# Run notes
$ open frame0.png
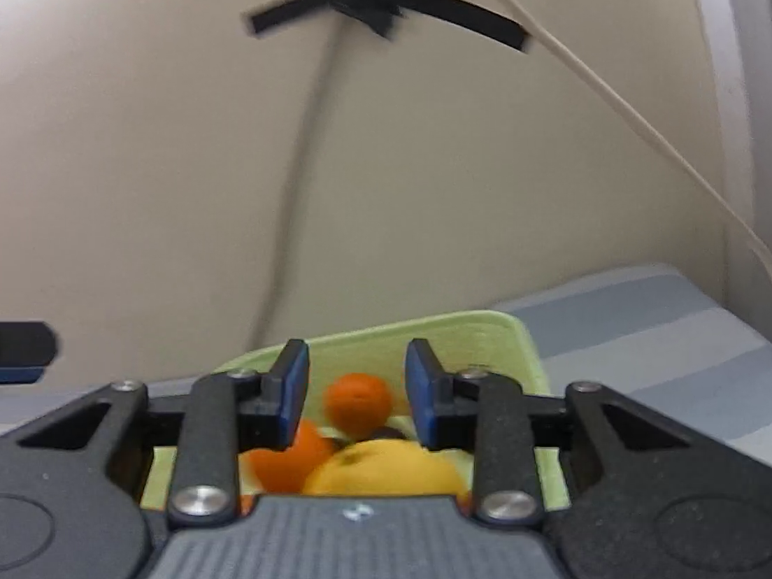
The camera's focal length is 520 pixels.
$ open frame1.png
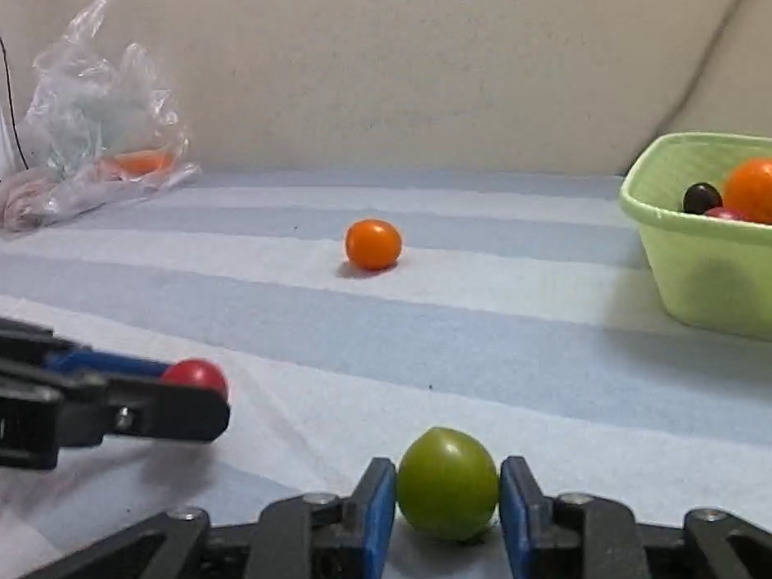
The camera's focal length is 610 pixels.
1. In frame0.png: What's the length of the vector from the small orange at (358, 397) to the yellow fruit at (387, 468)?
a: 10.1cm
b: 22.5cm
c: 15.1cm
a
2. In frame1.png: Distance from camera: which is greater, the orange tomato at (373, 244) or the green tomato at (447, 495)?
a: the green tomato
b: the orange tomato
b
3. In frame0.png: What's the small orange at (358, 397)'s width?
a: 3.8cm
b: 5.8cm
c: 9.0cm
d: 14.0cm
a
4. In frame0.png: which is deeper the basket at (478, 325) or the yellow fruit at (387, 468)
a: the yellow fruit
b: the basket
b
